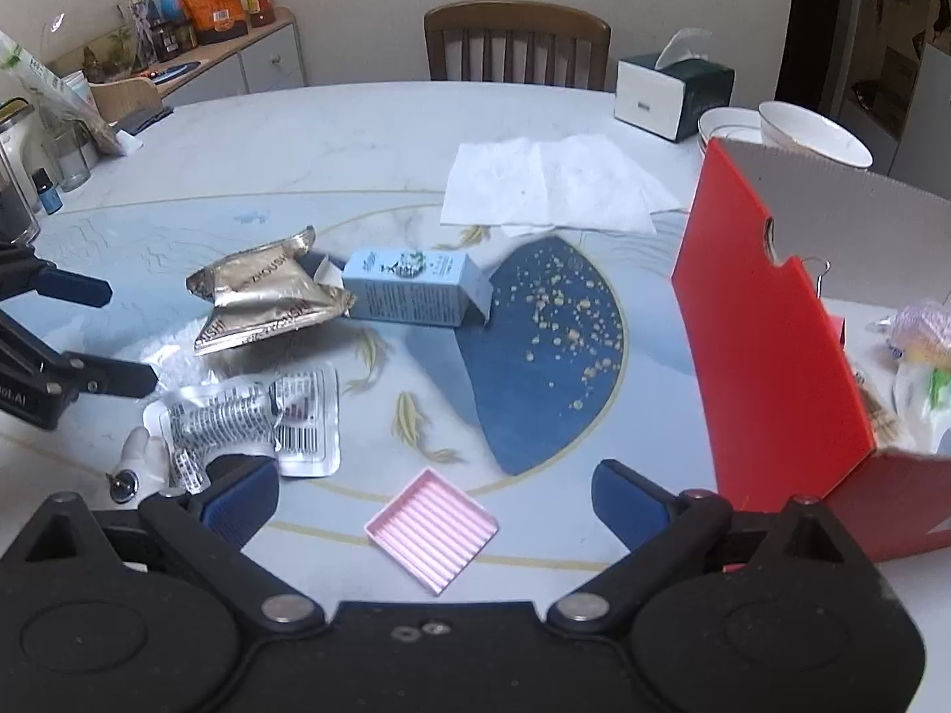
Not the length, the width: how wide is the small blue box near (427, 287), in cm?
4.3 centimetres

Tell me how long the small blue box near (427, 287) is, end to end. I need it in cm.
8.8 centimetres

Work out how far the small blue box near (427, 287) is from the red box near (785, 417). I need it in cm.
19.5 centimetres

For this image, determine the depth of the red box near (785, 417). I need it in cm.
15.8 centimetres

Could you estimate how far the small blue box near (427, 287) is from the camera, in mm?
280 millimetres

